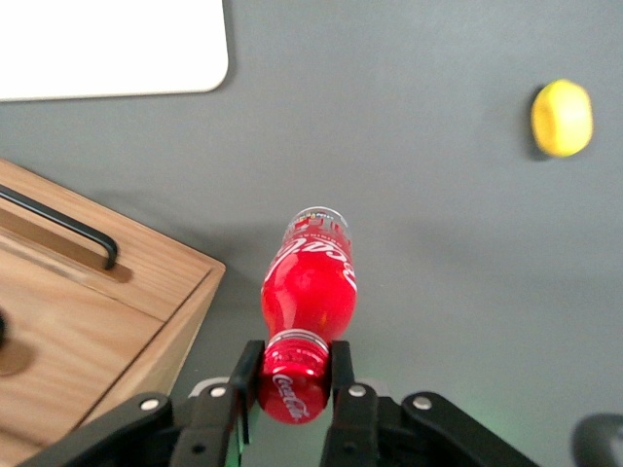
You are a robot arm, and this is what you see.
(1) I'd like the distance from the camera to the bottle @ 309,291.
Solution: approximately 180 mm
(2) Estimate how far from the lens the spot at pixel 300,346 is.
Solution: approximately 135 mm
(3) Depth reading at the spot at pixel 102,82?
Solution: approximately 454 mm
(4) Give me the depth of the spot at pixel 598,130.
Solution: approximately 452 mm
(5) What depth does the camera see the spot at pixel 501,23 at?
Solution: approximately 420 mm
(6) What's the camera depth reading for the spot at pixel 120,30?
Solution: approximately 434 mm
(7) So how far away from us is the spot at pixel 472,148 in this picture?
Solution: approximately 465 mm
